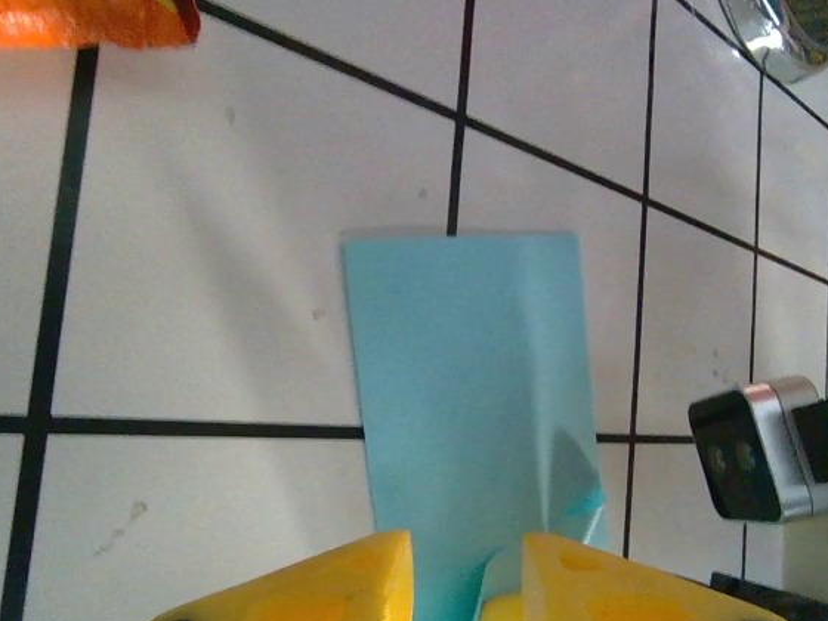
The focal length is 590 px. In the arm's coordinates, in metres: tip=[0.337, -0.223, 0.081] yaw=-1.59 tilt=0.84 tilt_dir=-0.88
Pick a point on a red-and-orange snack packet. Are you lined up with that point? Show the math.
Red-and-orange snack packet: at (139, 18)
Where the gripper would land if lowered vertically: (284, 491)
Gap right in the image ≈ -0.040 m
Gap up in the image ≈ 0.100 m
Image right, in the arm's axes = (cos(yaw), sin(yaw)) = (cos(-1.59), sin(-1.59)) = (-0.019, -1.000)
Image up, in the arm's axes = (-sin(yaw), cos(yaw)) = (1.000, -0.019)
Move = gap right × image right + gap up × image up = -0.040 × (-0.019, -1.000) + 0.100 × (1.000, -0.019) = (0.101, 0.038) m
New position = tip + move = (0.337, -0.223) + (0.101, 0.038) = (0.438, -0.185) m
Distance to move = √(0.101² + 0.038²) = 0.108 m
Lined up (within 0.02 m)? 0.108 ≥ 0.02, so no
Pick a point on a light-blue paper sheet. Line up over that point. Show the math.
Light-blue paper sheet: at (470, 331)
Where the gripper would land if lowered vertically: (284, 491)
Gap right in the image ≈ 0.060 m
Gap up in the image ≈ 0.043 m
Image right, in the arm's axes = (cos(yaw), sin(yaw)) = (cos(-1.59), sin(-1.59)) = (-0.019, -1.000)
Image up, in the arm's axes = (-sin(yaw), cos(yaw)) = (1.000, -0.019)
Move = gap right × image right + gap up × image up = 0.060 × (-0.019, -1.000) + 0.043 × (1.000, -0.019) = (0.042, -0.061) m
New position = tip + move = (0.337, -0.223) + (0.042, -0.061) = (0.379, -0.284) m
Distance to move = √(0.042² + (-0.061)²) = 0.074 m
Lined up to begin with (within 0.02 m)? 0.074 ≥ 0.02, so no
